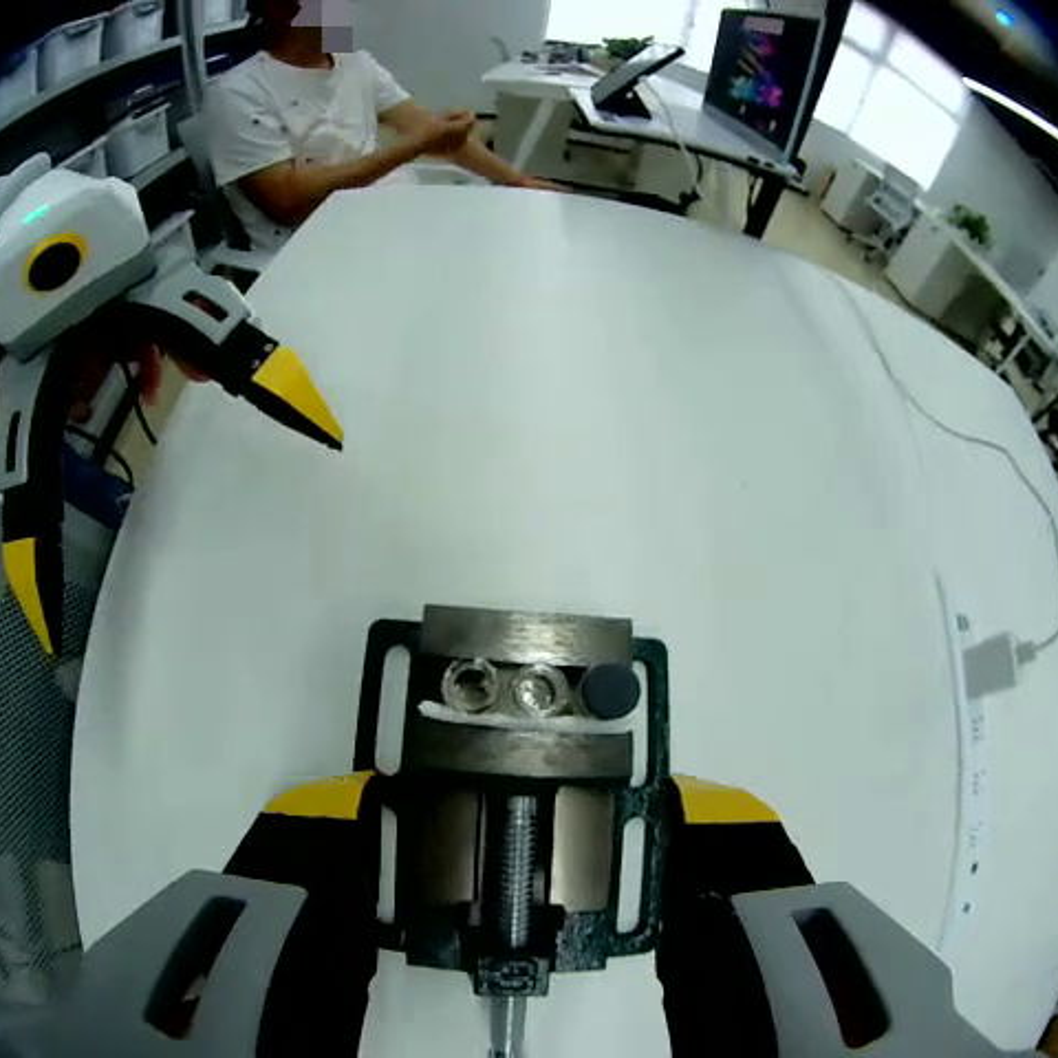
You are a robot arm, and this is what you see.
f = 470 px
What is the distance between the camera and the small black rubber stopper located at (609, 684), in m? Reply in plain English.
The camera is 0.141m from the small black rubber stopper located at (609, 684).

narrower than 0.04m, the small black rubber stopper located at (609, 684)? Reply YES or NO.
YES.

